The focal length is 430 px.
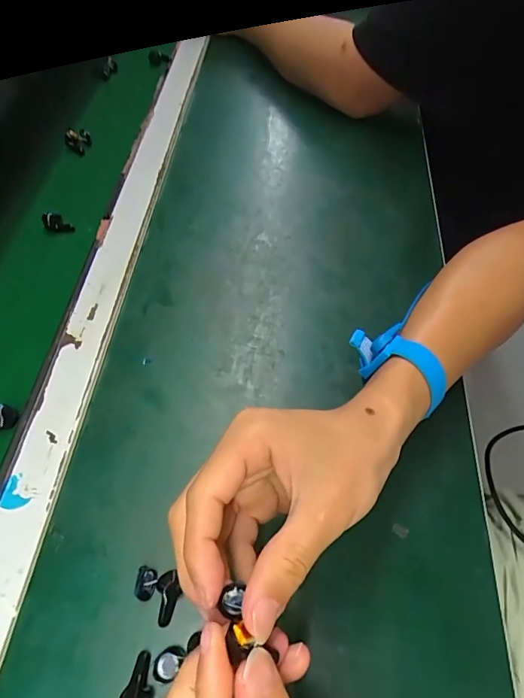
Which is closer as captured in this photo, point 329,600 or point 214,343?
point 329,600

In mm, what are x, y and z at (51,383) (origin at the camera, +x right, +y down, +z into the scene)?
(-170, 28, 348)

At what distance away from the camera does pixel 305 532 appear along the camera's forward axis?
0.19 meters

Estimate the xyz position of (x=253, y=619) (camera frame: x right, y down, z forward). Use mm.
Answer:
(-3, 107, 171)

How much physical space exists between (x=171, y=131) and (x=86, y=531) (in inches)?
17.34

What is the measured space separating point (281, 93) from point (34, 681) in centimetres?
63.4

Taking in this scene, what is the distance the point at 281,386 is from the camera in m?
0.35

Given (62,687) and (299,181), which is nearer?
(62,687)

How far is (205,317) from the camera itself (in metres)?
0.38

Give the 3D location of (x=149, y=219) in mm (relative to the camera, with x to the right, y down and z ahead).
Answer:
(-115, -132, 440)

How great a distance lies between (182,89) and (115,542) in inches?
20.78

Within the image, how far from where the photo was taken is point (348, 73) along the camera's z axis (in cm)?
48.2

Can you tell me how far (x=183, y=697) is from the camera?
17.7 centimetres

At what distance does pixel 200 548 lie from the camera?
182 millimetres

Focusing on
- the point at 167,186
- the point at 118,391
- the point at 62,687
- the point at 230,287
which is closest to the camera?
the point at 62,687

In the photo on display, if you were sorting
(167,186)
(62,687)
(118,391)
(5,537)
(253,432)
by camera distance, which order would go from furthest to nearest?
(167,186), (118,391), (5,537), (62,687), (253,432)

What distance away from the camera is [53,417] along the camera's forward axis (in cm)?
33.3

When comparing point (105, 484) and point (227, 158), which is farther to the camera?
point (227, 158)

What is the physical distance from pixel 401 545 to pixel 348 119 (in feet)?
1.49

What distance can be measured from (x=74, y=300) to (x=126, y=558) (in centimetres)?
22.9

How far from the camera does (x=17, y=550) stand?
0.936ft

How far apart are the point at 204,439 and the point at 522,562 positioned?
0.33 metres

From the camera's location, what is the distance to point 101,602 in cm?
27.0
